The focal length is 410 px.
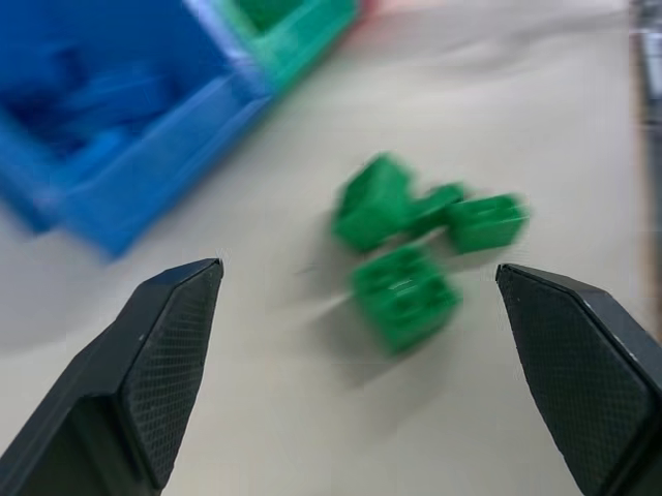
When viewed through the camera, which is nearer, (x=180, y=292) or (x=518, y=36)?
(x=180, y=292)

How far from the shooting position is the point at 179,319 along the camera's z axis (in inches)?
2.92

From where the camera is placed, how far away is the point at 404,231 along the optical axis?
18.6 centimetres

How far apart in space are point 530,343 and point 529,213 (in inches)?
4.65

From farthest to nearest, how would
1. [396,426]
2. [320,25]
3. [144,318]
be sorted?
[320,25] → [396,426] → [144,318]

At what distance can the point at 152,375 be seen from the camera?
0.210ft

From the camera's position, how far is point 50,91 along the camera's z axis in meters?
0.239

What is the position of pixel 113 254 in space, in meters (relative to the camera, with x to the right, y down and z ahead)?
(-0.092, 0.002, 0.171)

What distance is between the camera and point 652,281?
0.162m

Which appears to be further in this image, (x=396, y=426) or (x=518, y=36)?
(x=518, y=36)

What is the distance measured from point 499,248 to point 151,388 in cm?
15.7

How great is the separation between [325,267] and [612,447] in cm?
12.6

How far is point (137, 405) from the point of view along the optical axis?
0.060m

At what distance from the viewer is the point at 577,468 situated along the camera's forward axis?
70 mm

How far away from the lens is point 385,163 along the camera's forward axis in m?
0.181

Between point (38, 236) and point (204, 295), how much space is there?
0.149 meters

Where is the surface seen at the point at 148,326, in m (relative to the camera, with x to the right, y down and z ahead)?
(-0.030, 0.012, 0.066)

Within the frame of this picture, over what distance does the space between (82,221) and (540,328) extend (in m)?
0.158

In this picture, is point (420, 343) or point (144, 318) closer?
point (144, 318)

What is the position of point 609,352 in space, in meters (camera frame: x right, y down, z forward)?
(0.044, 0.016, 0.063)

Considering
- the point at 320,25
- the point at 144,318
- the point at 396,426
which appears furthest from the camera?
the point at 320,25

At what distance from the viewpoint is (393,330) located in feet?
0.466
